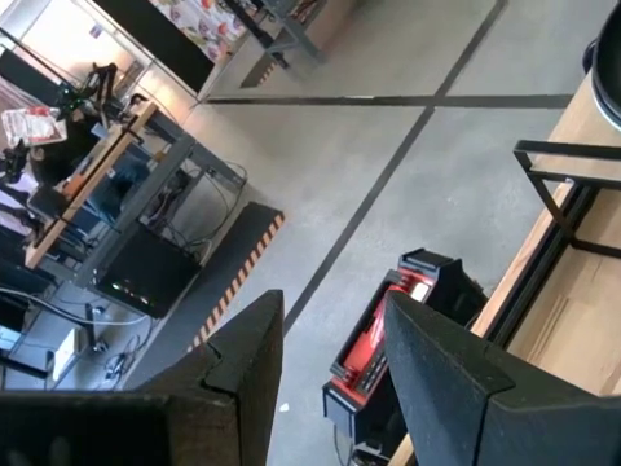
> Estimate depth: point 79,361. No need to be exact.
3.4 meters.
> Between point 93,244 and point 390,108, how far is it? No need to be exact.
2.1 meters.
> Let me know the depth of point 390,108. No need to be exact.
2.5 meters.
